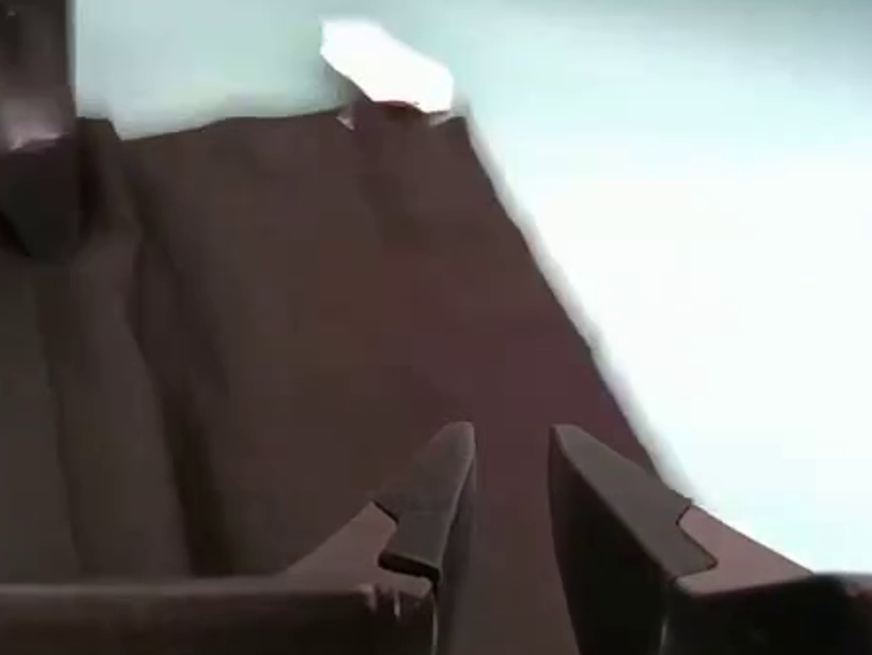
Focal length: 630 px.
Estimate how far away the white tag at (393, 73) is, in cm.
29.0
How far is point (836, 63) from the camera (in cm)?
34.7
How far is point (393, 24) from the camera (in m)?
0.294
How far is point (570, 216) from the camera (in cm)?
25.2
